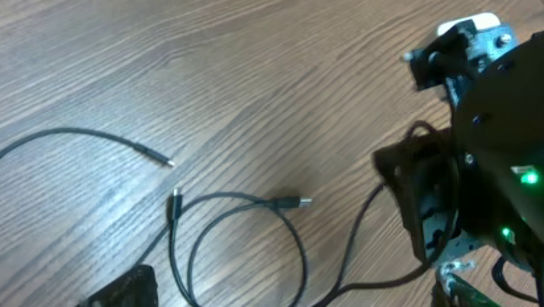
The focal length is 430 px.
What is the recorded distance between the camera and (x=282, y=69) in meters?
0.50

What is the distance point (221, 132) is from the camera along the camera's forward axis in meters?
0.45

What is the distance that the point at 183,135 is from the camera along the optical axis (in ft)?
1.44

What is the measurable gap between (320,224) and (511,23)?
1.647 ft

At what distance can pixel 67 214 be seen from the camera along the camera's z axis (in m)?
0.39

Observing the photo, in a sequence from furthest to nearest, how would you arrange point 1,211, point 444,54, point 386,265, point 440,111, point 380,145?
point 440,111 > point 380,145 > point 386,265 > point 1,211 > point 444,54

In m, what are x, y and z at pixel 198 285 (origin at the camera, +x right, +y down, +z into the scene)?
(-0.069, 0.124, 0.413)

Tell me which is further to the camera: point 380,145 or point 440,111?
point 440,111

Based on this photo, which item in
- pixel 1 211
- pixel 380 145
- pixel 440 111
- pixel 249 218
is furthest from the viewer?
pixel 440 111

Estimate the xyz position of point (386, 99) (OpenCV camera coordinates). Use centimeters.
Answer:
(14.9, -7.0, 54.5)

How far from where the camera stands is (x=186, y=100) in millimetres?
447

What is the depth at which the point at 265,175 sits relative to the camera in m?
0.46

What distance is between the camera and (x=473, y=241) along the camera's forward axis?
0.24 m

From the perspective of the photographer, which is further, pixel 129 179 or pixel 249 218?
pixel 249 218

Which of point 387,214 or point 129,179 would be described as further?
point 387,214

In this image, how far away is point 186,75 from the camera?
45.3 cm

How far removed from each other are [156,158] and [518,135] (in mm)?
352

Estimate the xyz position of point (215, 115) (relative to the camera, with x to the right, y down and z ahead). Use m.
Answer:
(-0.059, -0.040, 0.455)

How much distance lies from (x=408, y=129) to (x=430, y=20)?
0.18 m

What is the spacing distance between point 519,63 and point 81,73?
15.06 inches

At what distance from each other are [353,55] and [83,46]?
0.31 m

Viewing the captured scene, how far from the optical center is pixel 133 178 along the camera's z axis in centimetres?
41.2

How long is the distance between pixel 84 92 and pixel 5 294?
0.597ft
